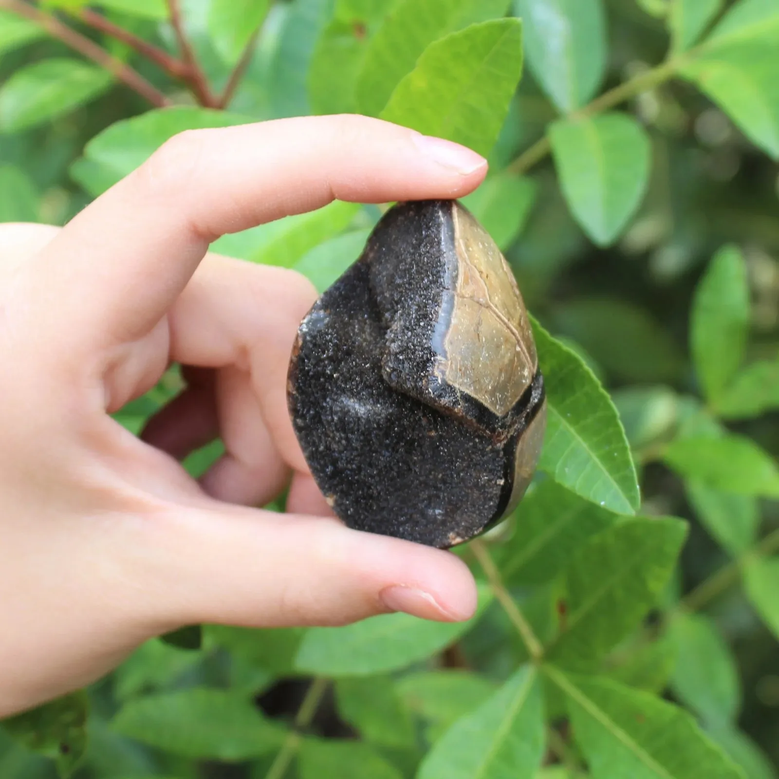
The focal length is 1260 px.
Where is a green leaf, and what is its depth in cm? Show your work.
Position in the image: (584, 432)
Endpoints: (534, 321), (615, 511)
Size in pixels = √((615 − 534)² + (511 − 321)²) = 207 px
True size ≈ 4.0 cm
Distance from the camera = focal length × true size ÷ size in pixels = 1260 × 4.0 ÷ 207 = 24.3 cm
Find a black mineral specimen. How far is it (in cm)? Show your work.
Position in the image: (421, 382)
Endpoints: (417, 539), (424, 202)
Size in pixels = √((424 − 417)² + (539 − 202)²) = 337 px
True size ≈ 6.7 cm
Distance from the camera = focal length × true size ÷ size in pixels = 1260 × 6.7 ÷ 337 = 25.1 cm
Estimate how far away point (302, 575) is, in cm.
24.7
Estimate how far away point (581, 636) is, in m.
0.29
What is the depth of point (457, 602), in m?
0.25
